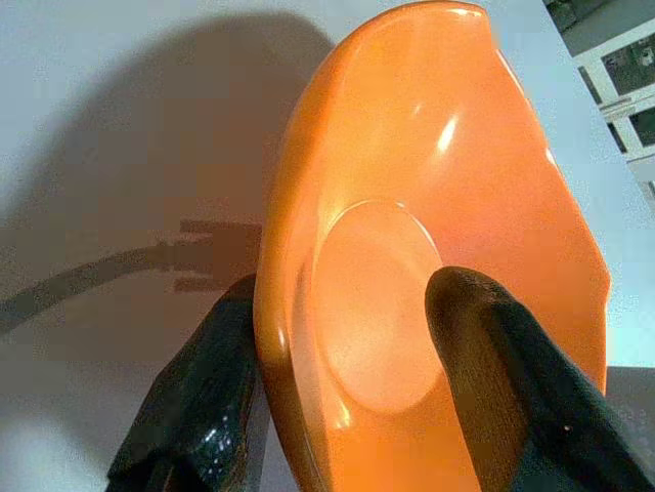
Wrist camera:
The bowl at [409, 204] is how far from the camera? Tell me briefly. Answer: In camera coordinates, the bowl at [409, 204] has a depth of 7.3 inches.
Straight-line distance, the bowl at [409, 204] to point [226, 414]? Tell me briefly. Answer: The bowl at [409, 204] and point [226, 414] are 5.6 inches apart.
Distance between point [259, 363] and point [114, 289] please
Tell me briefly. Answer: A straight line from point [259, 363] to point [114, 289] would be 2.1 inches long.
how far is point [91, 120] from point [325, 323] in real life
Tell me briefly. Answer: A string stretched from point [325, 323] to point [91, 120] would measure 3.6 inches.
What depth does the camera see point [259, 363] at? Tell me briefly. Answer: Point [259, 363] sits 2.7 inches from the camera.
